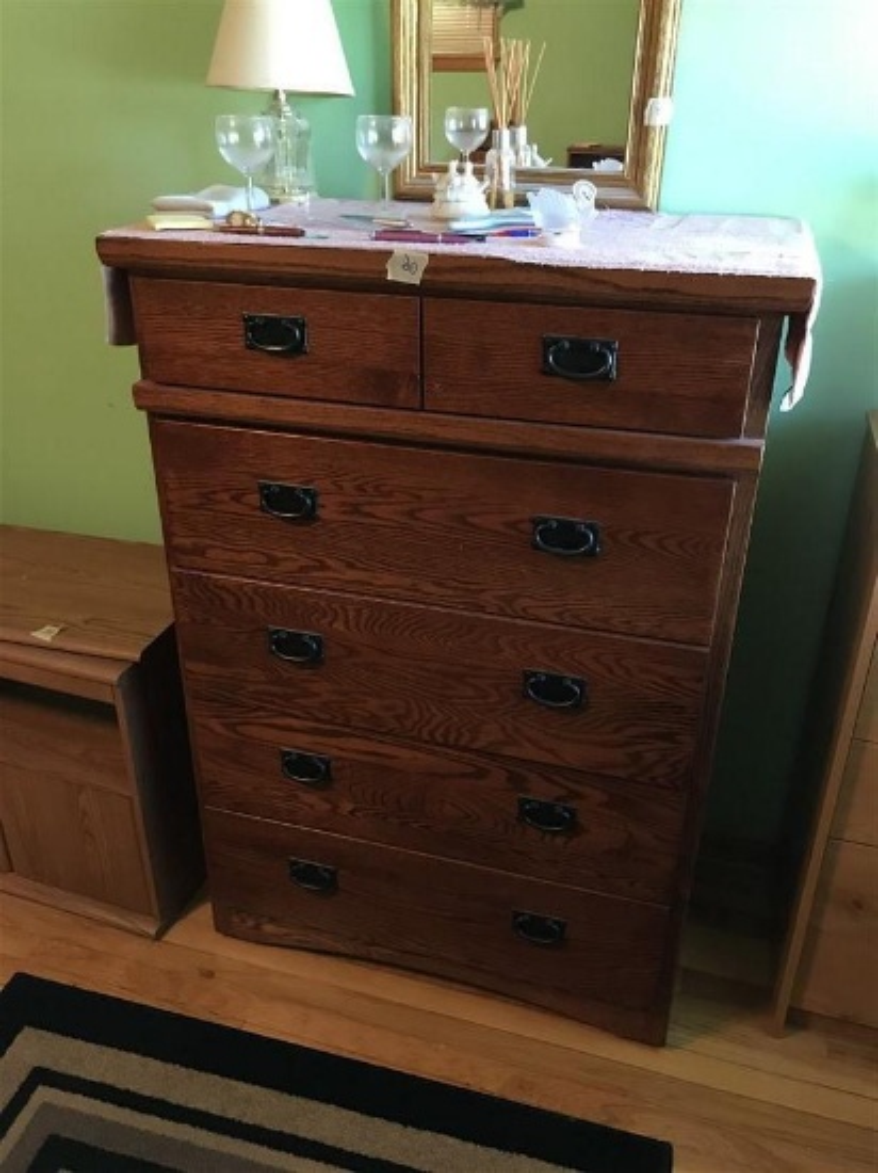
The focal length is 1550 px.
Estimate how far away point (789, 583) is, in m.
2.83
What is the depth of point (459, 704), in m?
2.51
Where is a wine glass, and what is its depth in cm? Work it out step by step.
Pixel: (246, 143)
Opposite edges: (241, 114), (252, 212)
Span in the image = sqrt((252 - 241)**2 + (212 - 114)**2) = 99 px
Actual span ~ 15.8 cm
Depth = focal length * actual span / span in the image = 1550 * 15.8 / 99 = 247.4 cm
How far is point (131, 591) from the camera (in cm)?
297.1
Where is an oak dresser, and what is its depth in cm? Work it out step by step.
Pixel: (463, 579)
Opposite edges: (450, 246), (476, 982)
Span in the image = sqrt((476 - 450)**2 + (982 - 246)**2) = 736 px
Actual span ~ 113.9 cm
Depth = focal length * actual span / span in the image = 1550 * 113.9 / 736 = 239.9 cm
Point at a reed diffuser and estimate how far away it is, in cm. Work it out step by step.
Pixel: (508, 114)
Opposite edges: (501, 205), (514, 39)
Span in the image = sqrt((514 - 501)**2 + (205 - 39)**2) = 167 px
Actual span ~ 27.3 cm
Depth = focal length * actual span / span in the image = 1550 * 27.3 / 167 = 253.4 cm
